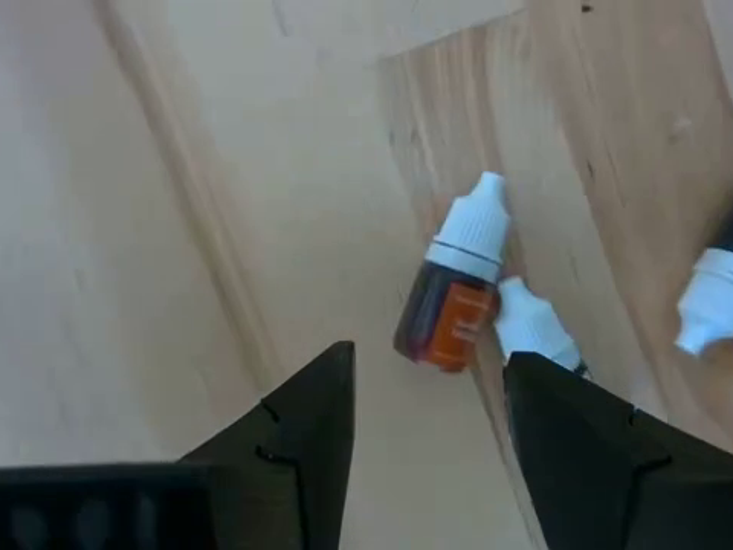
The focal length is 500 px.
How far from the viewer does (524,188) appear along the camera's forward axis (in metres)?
0.13

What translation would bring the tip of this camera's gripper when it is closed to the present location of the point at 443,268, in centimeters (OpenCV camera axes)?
(0.3, -2.2, 0.7)

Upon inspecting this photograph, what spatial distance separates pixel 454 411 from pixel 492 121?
7.8cm

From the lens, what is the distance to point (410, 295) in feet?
0.41

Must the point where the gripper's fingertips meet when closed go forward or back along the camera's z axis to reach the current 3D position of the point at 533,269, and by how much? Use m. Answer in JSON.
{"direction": "forward", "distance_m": 0.020}

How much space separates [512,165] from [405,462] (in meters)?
0.09

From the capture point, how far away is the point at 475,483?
0.13m

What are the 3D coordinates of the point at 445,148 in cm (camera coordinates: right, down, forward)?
(2.1, -3.3, 12.9)

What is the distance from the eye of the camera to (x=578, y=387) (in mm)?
82

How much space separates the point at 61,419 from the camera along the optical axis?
139mm

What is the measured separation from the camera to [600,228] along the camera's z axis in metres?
0.13

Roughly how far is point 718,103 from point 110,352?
0.17 meters

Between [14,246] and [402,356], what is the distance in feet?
0.36

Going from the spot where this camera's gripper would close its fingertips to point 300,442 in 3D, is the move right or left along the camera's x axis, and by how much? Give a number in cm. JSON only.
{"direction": "left", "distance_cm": 2.4}

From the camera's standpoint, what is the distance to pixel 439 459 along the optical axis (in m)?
0.13

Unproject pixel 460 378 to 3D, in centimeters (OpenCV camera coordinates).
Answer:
(2.5, 2.8, 13.2)

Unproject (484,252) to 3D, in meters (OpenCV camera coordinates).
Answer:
(0.028, -0.005, 0.115)

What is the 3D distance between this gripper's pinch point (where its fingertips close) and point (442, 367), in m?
0.008

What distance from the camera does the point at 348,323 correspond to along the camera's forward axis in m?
0.13

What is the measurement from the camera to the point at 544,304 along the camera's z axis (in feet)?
0.39

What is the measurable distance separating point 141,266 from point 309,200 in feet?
0.16

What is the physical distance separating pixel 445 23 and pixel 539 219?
0.06 m
